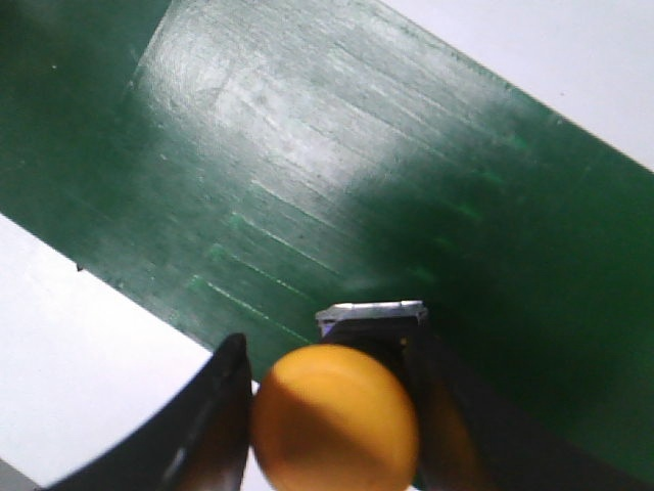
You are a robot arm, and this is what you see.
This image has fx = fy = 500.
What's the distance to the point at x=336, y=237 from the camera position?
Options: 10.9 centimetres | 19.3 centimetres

19.3 centimetres

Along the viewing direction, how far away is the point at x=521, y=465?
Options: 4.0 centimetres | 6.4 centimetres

6.4 centimetres

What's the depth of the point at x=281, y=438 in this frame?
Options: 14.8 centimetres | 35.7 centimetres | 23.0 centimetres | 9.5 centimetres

9.5 centimetres

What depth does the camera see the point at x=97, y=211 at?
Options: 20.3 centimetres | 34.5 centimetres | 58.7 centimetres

20.3 centimetres

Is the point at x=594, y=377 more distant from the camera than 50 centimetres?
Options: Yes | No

No

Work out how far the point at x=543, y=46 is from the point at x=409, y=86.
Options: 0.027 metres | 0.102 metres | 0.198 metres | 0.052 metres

0.102 metres

